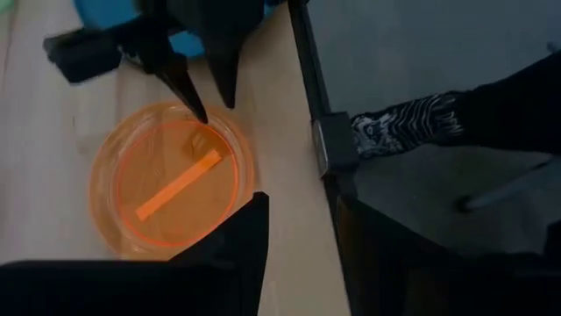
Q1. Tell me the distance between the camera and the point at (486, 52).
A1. Somewhere near 1.027 metres.

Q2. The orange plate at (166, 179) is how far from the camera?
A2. It's roughly 0.257 metres from the lens.

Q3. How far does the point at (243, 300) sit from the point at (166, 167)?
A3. Around 0.222 metres.

